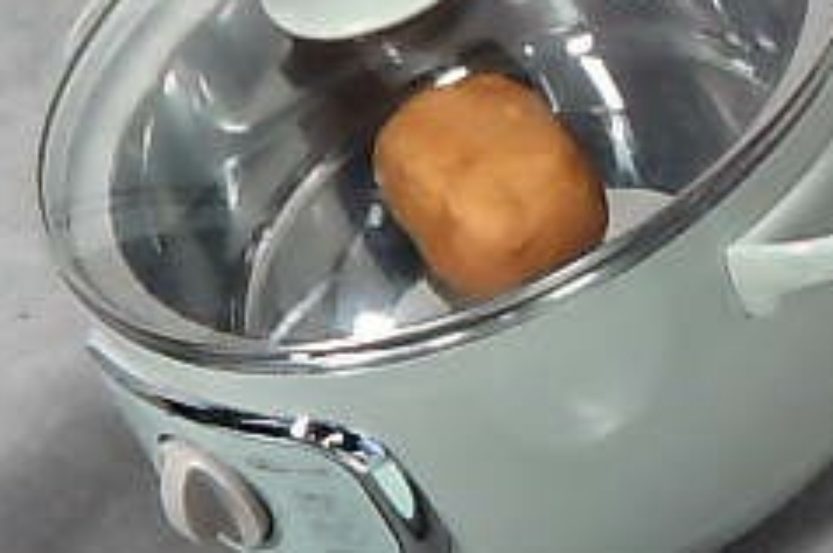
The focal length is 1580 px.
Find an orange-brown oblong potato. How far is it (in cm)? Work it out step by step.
Pixel: (484, 180)
Opposite edges: (409, 234), (566, 129)
Apparent size = √((566 - 409)² + (234 - 129)²) = 189 px
Actual size ≈ 5.6 cm
Depth = focal length · actual size / apparent size = 1580 · 5.6 / 189 = 46.8 cm
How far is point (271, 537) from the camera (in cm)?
43.4
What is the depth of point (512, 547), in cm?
41.7
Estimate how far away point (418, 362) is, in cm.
36.9
